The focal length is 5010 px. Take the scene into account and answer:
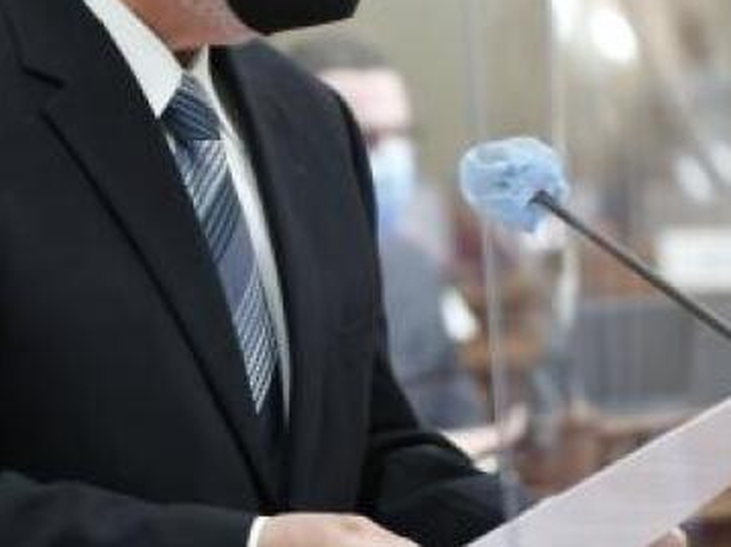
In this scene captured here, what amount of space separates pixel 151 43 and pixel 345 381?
0.98 ft

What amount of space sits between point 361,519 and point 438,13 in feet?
82.6

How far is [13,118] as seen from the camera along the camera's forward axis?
3546 mm

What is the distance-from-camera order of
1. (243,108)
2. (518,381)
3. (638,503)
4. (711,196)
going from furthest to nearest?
(711,196)
(518,381)
(243,108)
(638,503)

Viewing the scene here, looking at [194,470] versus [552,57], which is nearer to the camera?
[194,470]

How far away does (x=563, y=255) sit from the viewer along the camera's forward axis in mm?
11563

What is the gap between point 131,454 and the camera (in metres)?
3.49

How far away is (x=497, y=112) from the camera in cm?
597

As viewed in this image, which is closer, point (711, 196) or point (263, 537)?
point (263, 537)

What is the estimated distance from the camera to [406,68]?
27984 mm

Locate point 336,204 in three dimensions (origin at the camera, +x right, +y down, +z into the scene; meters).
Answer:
(-0.02, -0.05, 3.98)

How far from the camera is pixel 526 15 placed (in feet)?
23.3

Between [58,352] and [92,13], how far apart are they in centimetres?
38

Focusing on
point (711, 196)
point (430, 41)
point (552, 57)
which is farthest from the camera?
point (430, 41)

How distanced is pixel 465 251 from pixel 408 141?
5598 mm

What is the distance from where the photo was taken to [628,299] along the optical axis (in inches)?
406

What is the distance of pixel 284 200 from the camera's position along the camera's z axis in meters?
3.84

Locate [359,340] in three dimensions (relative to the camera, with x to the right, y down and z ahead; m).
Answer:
(0.00, 0.05, 3.88)

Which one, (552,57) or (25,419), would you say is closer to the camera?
(25,419)

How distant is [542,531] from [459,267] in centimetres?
1199

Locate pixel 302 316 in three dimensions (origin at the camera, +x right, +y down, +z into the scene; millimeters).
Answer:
(-47, 32, 3726)

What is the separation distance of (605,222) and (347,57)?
2844 millimetres

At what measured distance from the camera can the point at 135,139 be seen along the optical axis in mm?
3622
